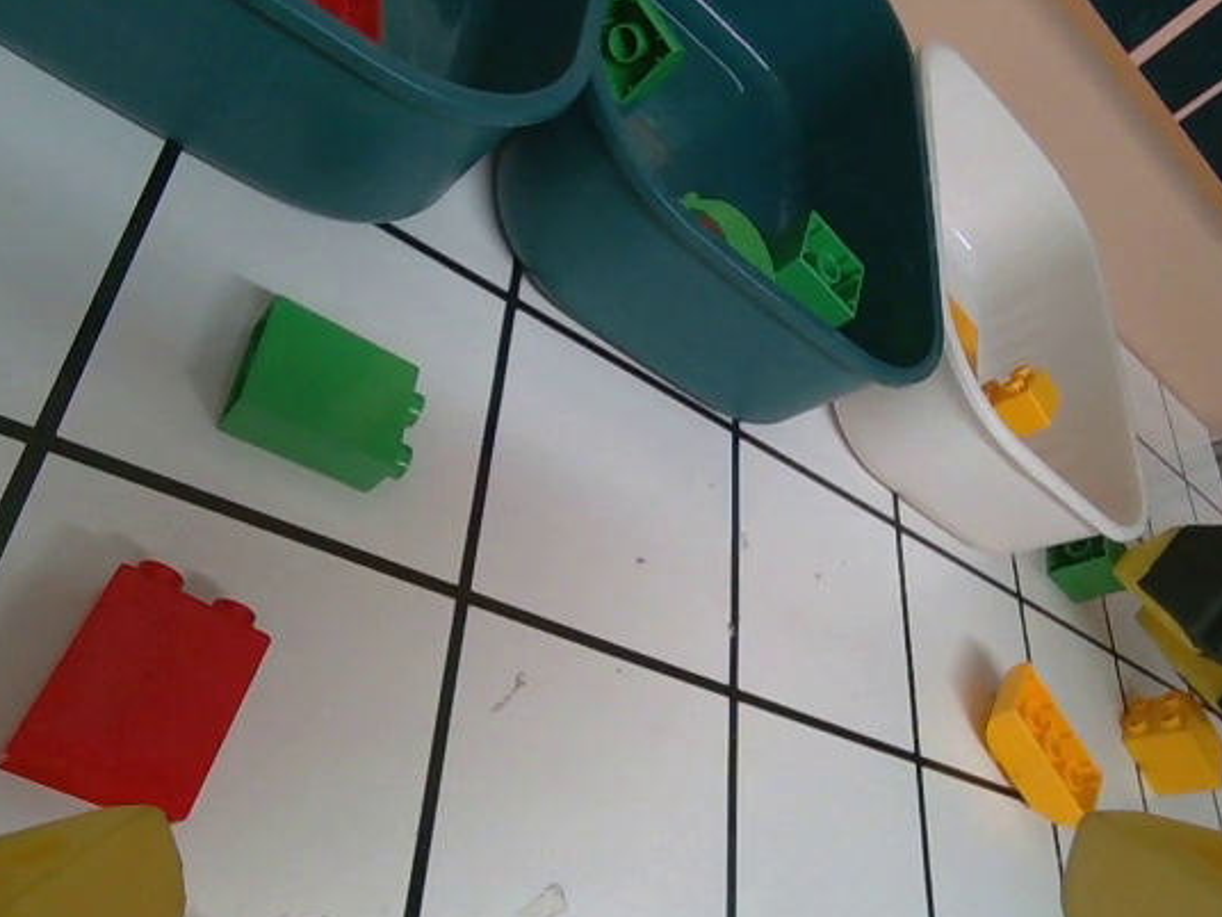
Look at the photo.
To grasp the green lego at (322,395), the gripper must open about 0.039 m.
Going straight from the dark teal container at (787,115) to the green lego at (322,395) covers 0.318 m.
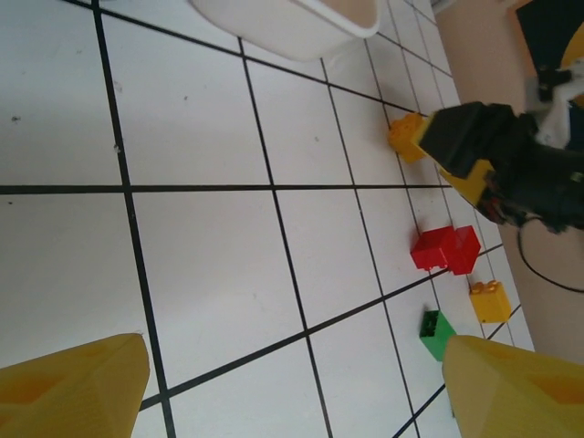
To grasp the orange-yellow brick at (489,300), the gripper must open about 0.040 m.
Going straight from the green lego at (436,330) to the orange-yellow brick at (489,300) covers 0.140 m.
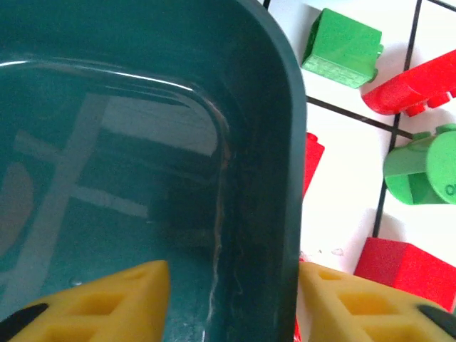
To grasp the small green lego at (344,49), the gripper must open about 0.040 m.
